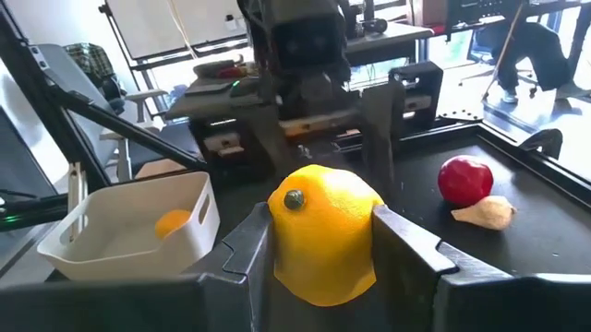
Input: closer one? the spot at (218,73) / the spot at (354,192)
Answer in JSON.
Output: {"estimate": "spot at (354,192)"}
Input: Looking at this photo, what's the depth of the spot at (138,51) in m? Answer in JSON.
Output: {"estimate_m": 2.80}
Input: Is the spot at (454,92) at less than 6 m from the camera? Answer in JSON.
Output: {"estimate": true}
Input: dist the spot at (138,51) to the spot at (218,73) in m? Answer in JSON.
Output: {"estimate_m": 2.20}
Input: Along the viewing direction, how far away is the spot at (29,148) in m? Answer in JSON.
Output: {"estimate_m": 2.13}
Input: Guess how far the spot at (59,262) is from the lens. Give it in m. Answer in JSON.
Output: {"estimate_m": 0.35}
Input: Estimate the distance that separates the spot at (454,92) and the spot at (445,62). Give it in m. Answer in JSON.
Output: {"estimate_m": 0.45}
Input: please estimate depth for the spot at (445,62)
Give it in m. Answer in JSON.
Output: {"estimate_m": 3.27}
